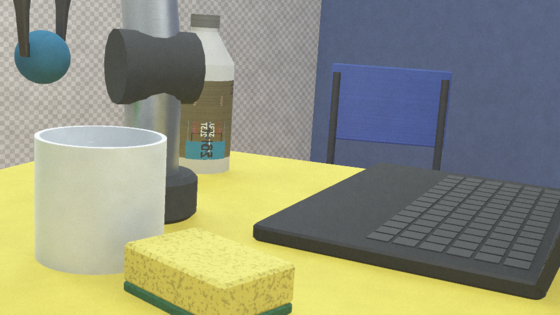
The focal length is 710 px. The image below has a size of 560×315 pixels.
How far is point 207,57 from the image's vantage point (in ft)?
2.340

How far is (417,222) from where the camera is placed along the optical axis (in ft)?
1.821

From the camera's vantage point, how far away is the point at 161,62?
0.531 metres

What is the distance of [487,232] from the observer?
0.540 meters

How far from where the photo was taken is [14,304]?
0.391 m

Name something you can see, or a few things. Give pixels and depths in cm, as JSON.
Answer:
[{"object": "ball", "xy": [44, 58], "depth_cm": 85.9}, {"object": "mug", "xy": [96, 195], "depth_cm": 43.1}, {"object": "laptop", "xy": [431, 227], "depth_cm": 54.7}, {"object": "sponge", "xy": [207, 275], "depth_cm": 36.9}]

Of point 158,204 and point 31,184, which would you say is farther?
point 31,184

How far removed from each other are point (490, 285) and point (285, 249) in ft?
0.469

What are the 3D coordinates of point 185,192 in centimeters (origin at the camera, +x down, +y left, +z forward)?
(2.7, 7.3, 55.6)

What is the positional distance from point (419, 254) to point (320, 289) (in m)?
0.082

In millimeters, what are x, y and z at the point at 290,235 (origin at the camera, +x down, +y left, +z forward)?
(56, -7, 512)

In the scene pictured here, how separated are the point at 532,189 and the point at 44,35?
0.587 m

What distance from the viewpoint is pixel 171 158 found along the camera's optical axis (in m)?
0.559

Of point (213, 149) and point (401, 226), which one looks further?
point (213, 149)

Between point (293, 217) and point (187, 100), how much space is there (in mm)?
124

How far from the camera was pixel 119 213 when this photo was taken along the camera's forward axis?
437 millimetres

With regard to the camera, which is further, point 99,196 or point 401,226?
point 401,226

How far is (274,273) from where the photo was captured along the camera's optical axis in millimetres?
384
